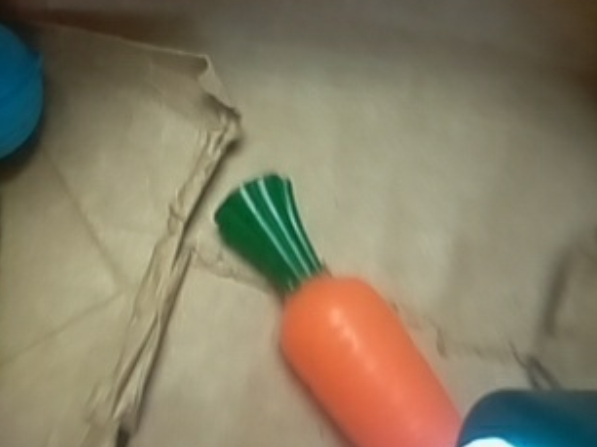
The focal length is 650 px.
**What's the distance to the carrot at [358, 360] from the camera position? Measure in inches.**
6.6 inches

**I'd like the distance from the camera to the surface at [482, 256]. Measure in inches.**
7.7 inches

**Where along the depth axis is the surface at [20, 239], counting from the camera? Measure in inches.**
7.1 inches

